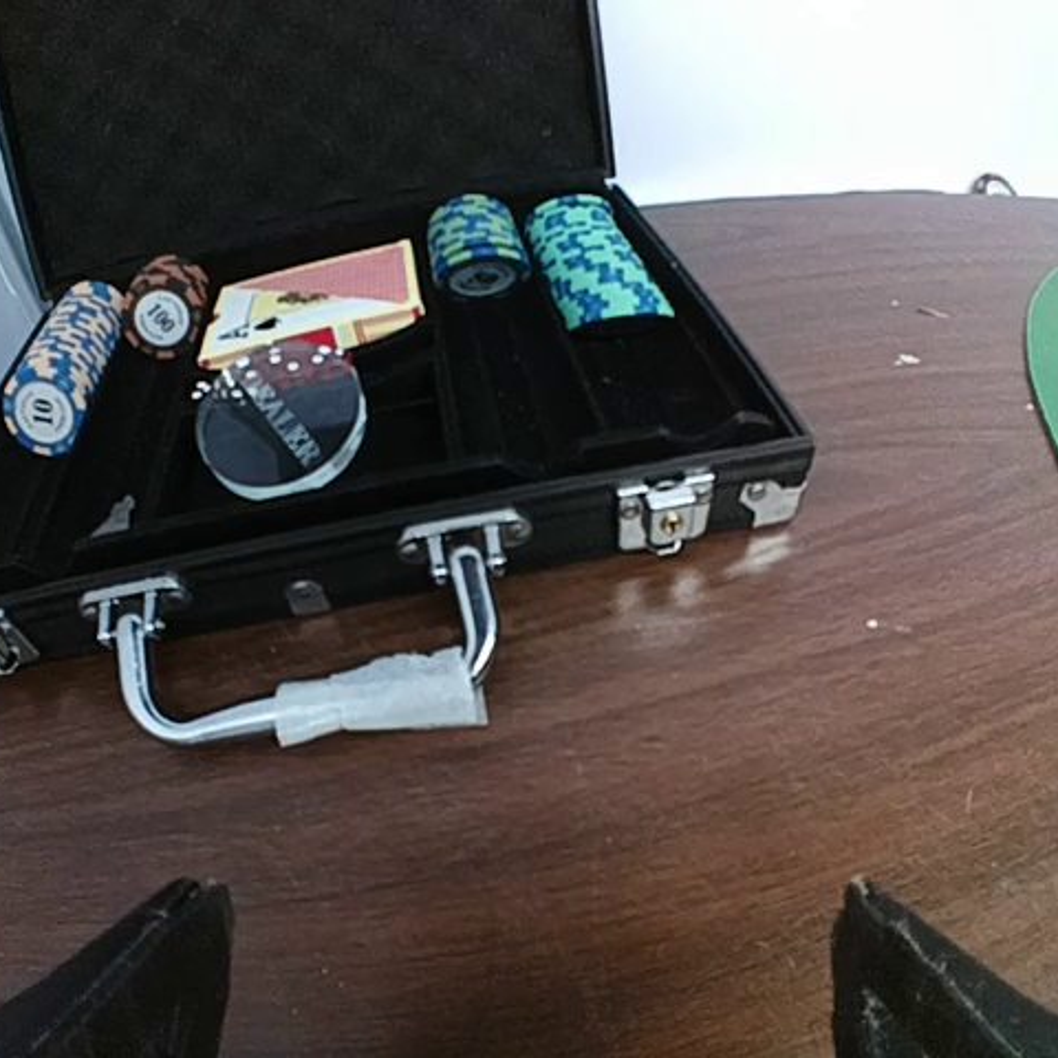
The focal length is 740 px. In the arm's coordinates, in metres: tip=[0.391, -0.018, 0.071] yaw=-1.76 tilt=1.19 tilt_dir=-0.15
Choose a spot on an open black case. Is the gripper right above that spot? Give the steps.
Open black case: at (342, 552)
Where the gripper would land: (550, 1000)
Gap right in the image ≈ -0.051 m
Gap up in the image ≈ 0.106 m
Image right, in the arm's axes = (cos(yaw), sin(yaw)) = (cos(-1.76), sin(-1.76)) = (-0.188, -0.982)
Image up, in the arm's axes = (-sin(yaw), cos(yaw)) = (0.982, -0.188)
Move = gap right · image right + gap up · image up = -0.051 · (-0.188, -0.982) + 0.106 · (0.982, -0.188) = (0.114, 0.030) m
Goal = tip + move = (0.391, -0.018) + (0.114, 0.030) = (0.505, 0.012) m
Length of the move = √(0.114² + 0.030²) = 0.118 m
Lined up (within 0.02 m)? 0.118 ≥ 0.02, so no
